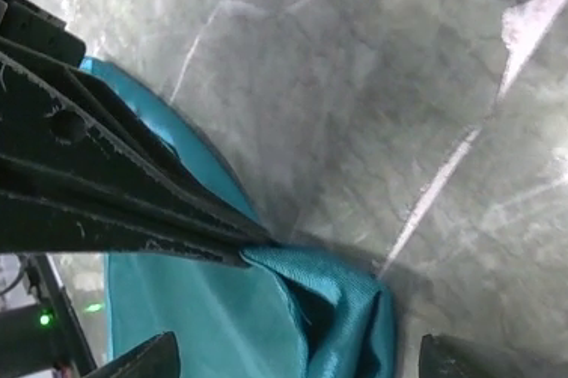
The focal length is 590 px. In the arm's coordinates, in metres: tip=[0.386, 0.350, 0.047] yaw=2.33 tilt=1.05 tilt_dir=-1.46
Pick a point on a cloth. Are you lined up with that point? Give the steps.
Cloth: pixel (277, 310)
Where the gripper would land if lowered straight down: (351, 333)
Offset right in the picture ≈ -0.049 m
Offset up in the picture ≈ -0.010 m, after correcting for the viewing angle (in raw pixels, the point is above the landing spot)
Picture right, in the arm's axes = (cos(yaw), sin(yaw)) = (cos(2.33), sin(2.33)) = (-0.688, 0.725)
Picture up, in the arm's axes = (-sin(yaw), cos(yaw)) = (-0.725, -0.688)
Move = offset right × picture right + offset up × picture up = -0.049 × (-0.688, 0.725) + (-0.010) × (-0.725, -0.688) = (0.041, -0.029) m
Target = tip + move = (0.386, 0.350) + (0.041, -0.029) = (0.427, 0.321) m
Distance to move = √(0.041² + (-0.029)²) = 0.050 m
Lined up (within 0.02 m)? 0.050 ≥ 0.02, so no
